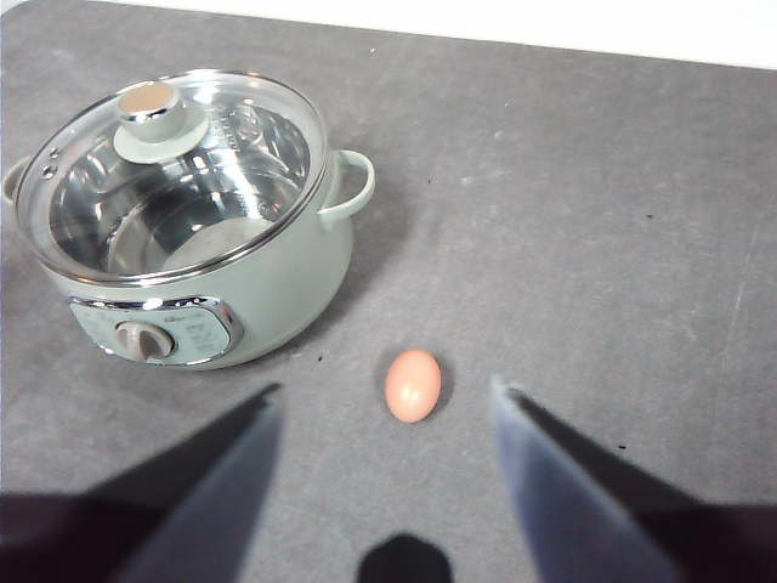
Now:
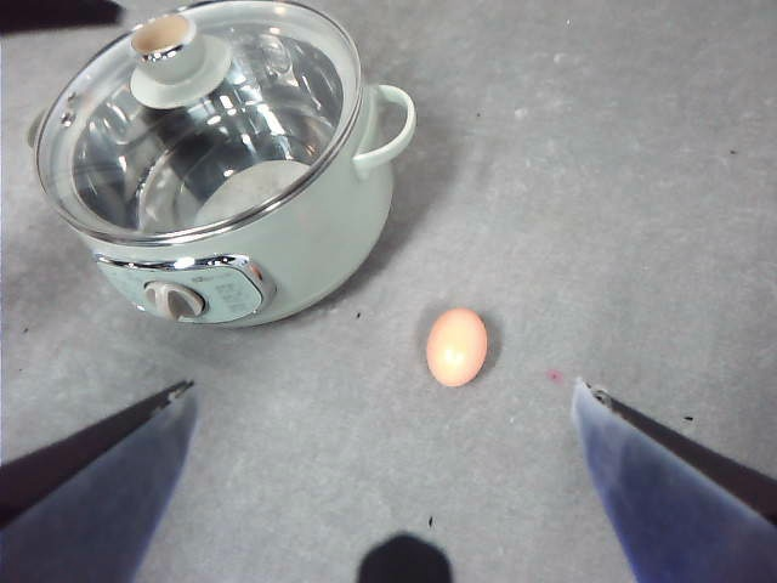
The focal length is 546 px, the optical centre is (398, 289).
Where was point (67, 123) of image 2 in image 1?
[48, 175]
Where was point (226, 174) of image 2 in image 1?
[194, 228]
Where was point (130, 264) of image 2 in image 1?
[103, 304]
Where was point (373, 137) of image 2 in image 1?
[337, 194]
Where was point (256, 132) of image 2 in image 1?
[226, 191]
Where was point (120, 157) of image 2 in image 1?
[96, 204]
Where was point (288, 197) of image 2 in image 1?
[257, 245]
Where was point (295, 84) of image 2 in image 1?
[265, 149]
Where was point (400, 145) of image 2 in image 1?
[361, 201]
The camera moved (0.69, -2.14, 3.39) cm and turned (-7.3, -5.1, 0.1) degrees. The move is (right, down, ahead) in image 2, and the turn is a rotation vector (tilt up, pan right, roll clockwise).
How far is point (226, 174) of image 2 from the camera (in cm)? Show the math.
Same point in image 1: (194, 228)
Lens distortion: small
With the camera's turn undone = (194, 228) rotated by (7.3, 5.1, -0.1) degrees = (244, 159)
Shift in x = 244 − 226 = 18 px
Pixels from centre = 244 − 398 = -154 px
Depth = (focal length × move right − pixels from centre × move ahead) ÷ shift = (546 × 0.69 − (-154) × 3.39) ÷ 18 = (376.74 − (-522.06)) ÷ 18 = 898.8 ÷ 18 = 49.9 cm
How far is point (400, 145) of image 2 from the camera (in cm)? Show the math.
Same point in image 1: (361, 201)
Lens distortion: small
With the camera's turn undone = (361, 201) rotated by (7.3, 5.1, -0.1) degrees = (409, 128)
Shift in y = 128 − 145 = -17 px
Pixels from centre = 128 − 289 = -161 px
Depth = (focal length × move down − pixels from centre × move ahead) ÷ shift = (546 × (-2.14) − (-161) × 3.39) ÷ (-17) = (-1168.44 − (-545.79)) ÷ (-17) = -622.65 ÷ (-17) = 36.6 cm
